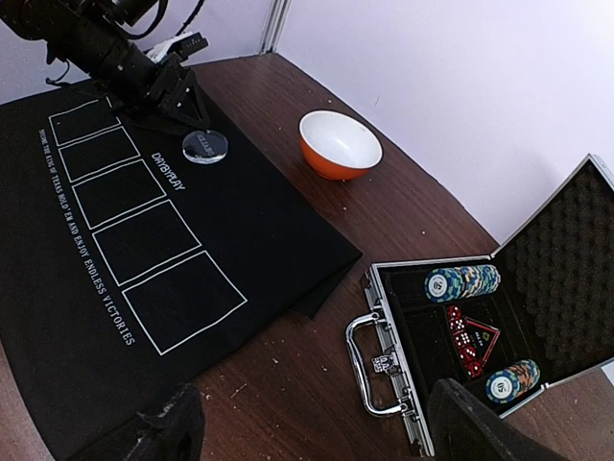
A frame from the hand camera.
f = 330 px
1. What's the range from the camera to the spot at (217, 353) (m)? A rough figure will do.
0.25 metres
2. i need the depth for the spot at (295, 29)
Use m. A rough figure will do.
0.63 metres
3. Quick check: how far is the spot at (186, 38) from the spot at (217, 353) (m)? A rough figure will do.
0.35 metres
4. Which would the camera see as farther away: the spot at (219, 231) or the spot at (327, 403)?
The spot at (219, 231)
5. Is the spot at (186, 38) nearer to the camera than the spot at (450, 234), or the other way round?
The spot at (186, 38)
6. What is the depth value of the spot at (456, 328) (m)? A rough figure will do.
0.34 metres
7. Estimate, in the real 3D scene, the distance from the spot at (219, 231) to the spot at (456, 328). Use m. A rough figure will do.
0.29 metres
